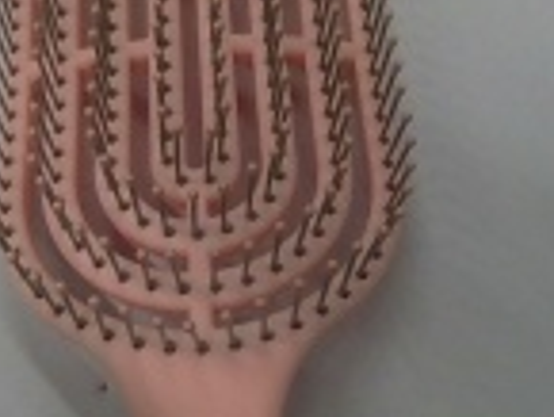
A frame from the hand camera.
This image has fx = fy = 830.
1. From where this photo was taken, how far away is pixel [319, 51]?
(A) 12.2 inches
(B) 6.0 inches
B
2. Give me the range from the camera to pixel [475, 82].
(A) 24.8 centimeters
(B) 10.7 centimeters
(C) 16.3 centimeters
C
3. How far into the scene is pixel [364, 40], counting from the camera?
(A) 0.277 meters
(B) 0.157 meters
B
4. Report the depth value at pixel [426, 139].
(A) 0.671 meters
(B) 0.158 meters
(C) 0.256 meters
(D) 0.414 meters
B
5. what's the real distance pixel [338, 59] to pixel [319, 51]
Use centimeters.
0.6 centimeters
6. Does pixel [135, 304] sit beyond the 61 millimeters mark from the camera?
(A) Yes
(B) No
A
